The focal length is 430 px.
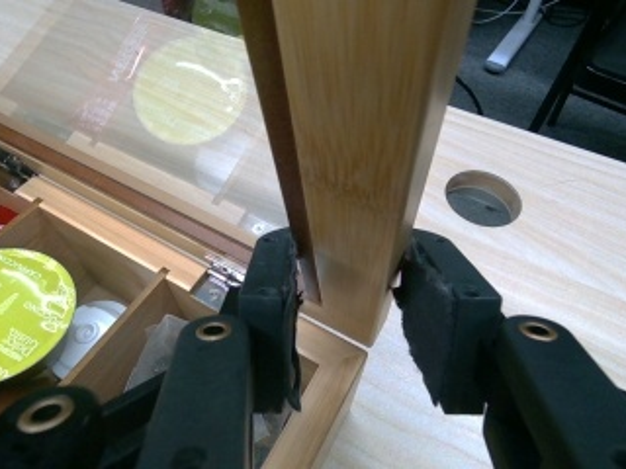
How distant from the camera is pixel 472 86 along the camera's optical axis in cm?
140.7

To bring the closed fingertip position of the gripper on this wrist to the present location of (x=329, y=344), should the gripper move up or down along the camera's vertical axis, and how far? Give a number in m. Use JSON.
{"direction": "down", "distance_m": 0.031}

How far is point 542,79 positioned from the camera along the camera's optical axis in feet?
4.726

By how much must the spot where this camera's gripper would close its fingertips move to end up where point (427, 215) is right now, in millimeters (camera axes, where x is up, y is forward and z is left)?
(18, 161, -65)

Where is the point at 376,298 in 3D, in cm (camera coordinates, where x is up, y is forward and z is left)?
(-1.4, 9.7, -1.4)

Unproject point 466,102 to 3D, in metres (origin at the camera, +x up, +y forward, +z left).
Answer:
(0.423, 1.355, -0.491)

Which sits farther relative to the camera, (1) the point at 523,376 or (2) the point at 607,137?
(2) the point at 607,137

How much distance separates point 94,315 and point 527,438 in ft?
0.572

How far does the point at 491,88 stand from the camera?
1.404 m

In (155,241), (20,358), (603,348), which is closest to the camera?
(20,358)

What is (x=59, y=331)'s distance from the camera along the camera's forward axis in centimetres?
15.1

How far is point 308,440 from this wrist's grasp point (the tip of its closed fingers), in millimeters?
57

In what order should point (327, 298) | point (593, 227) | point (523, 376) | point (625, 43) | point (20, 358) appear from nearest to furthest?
point (523, 376) → point (327, 298) → point (20, 358) → point (593, 227) → point (625, 43)

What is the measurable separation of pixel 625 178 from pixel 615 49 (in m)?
0.679

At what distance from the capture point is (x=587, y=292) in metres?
0.242

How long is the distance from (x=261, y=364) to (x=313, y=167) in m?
0.035

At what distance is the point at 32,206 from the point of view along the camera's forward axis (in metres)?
0.177

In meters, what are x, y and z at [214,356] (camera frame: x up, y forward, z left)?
(-0.018, 0.062, 0.014)

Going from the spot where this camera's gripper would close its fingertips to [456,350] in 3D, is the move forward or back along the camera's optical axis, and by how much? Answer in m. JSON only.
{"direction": "back", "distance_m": 0.038}

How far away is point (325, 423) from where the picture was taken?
0.421 feet

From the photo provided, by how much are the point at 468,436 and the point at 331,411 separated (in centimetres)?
10.0

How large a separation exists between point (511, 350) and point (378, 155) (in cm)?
3.6

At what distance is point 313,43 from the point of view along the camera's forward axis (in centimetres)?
5.2

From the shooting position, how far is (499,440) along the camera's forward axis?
6.8 cm

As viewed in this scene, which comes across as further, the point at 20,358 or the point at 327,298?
the point at 20,358

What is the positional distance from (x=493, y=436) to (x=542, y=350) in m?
0.019

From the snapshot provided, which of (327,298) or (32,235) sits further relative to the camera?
(32,235)
